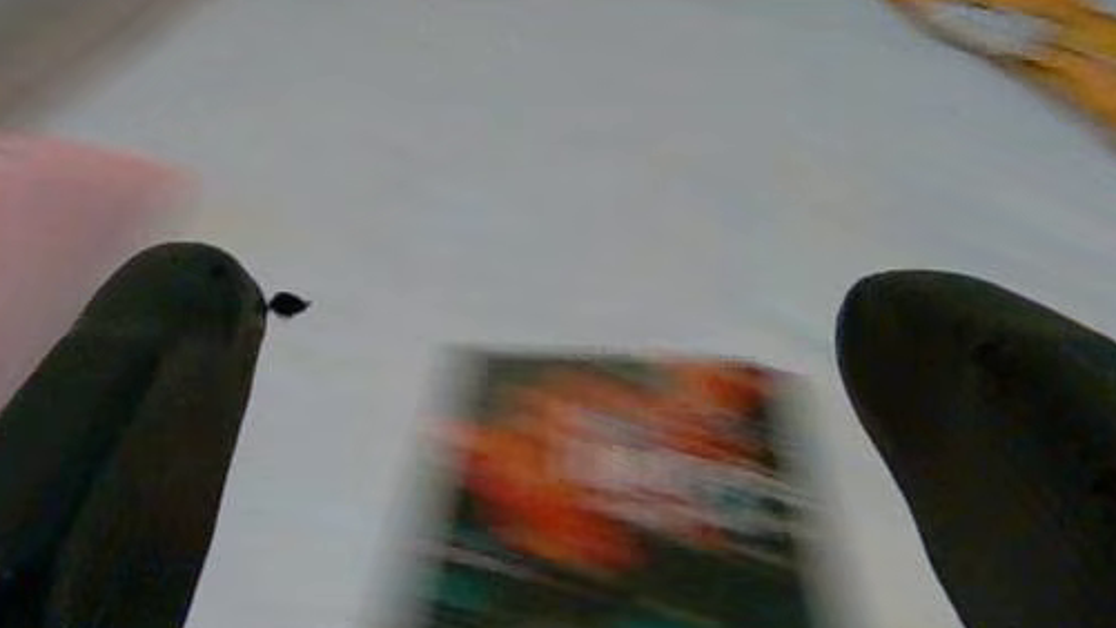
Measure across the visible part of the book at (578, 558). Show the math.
Actual size ~ 13.2 cm
Endpoints: (428, 558), (800, 558)
Size in the image = 800 - 428 = 372 px
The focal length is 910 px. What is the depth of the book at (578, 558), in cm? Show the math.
Depth = focal length * actual size / size in the image = 910 * 13.2 / 372 = 32.3 cm
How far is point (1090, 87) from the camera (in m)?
0.734
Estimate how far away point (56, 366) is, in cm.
7.2
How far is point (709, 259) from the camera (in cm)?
52.0
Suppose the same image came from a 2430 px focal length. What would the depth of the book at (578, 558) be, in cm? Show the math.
Depth = focal length * actual size / size in the image = 2430 * 13.2 / 372 = 86.2 cm
